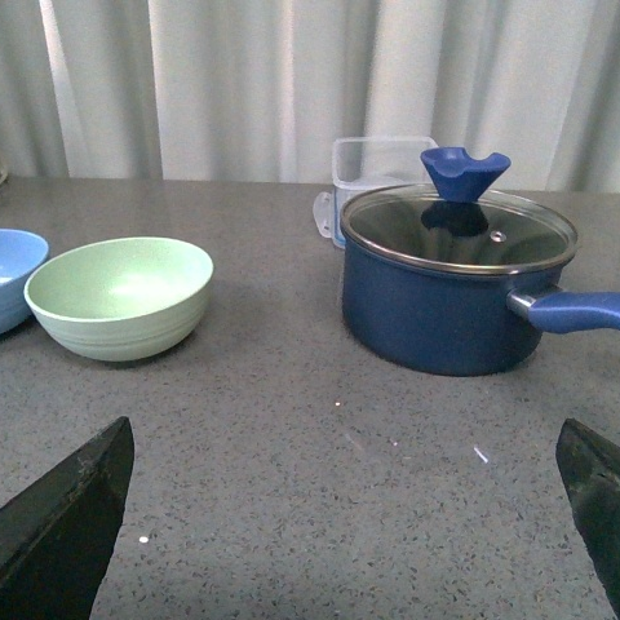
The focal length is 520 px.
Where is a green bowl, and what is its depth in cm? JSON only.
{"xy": [119, 300], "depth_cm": 44.3}
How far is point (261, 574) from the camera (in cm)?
24.2
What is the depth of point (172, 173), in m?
0.801
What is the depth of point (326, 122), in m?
0.735
